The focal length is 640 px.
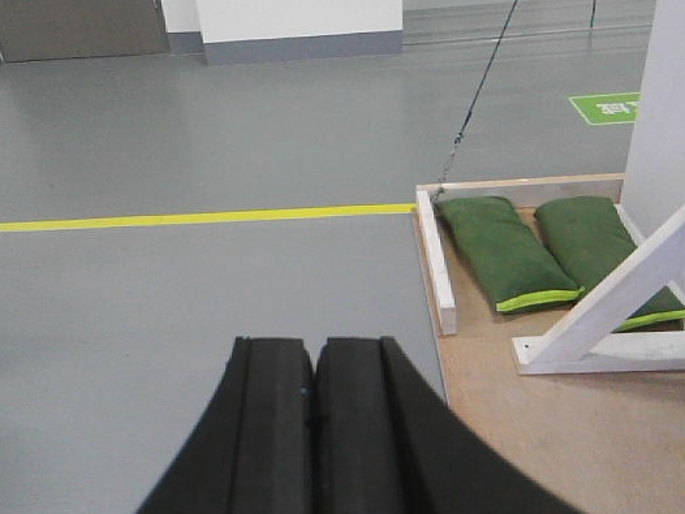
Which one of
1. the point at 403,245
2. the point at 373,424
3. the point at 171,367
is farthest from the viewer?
the point at 403,245

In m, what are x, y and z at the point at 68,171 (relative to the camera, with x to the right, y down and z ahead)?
(-0.973, -0.305, 2.236)

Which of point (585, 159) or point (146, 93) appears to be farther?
point (146, 93)

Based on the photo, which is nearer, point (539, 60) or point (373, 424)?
point (373, 424)

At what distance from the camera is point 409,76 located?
2769mm

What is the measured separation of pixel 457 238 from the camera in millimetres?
1639

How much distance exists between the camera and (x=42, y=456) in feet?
4.097

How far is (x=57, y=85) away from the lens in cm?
300.6

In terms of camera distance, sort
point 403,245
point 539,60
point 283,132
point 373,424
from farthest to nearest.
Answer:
1. point 539,60
2. point 283,132
3. point 403,245
4. point 373,424

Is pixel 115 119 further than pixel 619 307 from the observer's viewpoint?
Yes

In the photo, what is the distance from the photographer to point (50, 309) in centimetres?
161.3

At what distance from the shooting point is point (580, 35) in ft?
9.950

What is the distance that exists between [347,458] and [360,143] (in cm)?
221.3

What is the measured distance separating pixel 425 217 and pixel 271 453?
5.286ft

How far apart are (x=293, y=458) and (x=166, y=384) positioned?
136.5 centimetres

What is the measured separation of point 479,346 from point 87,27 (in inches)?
109.84

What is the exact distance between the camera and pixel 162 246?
1.809 metres

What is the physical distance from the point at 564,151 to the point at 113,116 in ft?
5.822

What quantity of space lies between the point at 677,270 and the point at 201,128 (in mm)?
1815

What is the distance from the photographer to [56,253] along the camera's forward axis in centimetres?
181.8

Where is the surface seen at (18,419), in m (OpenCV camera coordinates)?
(-0.664, 0.334, 1.324)

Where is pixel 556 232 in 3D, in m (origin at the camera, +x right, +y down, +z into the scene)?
(0.524, -0.062, 1.608)

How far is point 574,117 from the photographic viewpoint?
234.3 cm
